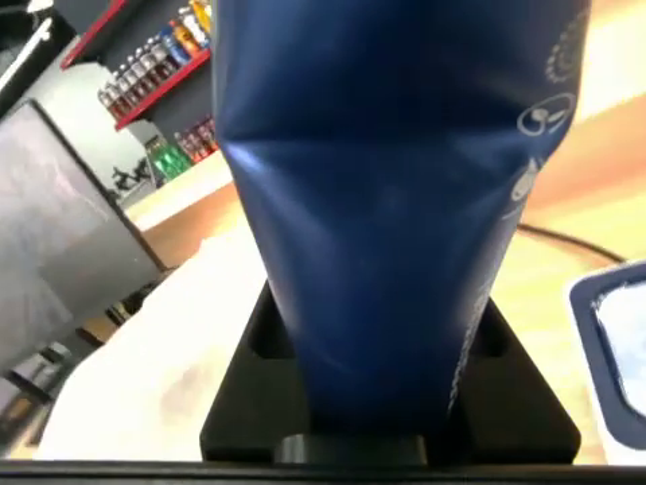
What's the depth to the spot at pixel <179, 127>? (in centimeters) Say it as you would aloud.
two hundred thirty centimetres
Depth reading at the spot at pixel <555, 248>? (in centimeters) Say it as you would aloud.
thirty-eight centimetres
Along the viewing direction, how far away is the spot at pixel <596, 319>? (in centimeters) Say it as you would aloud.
twenty-two centimetres
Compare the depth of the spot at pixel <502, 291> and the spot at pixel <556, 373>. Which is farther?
the spot at pixel <502, 291>
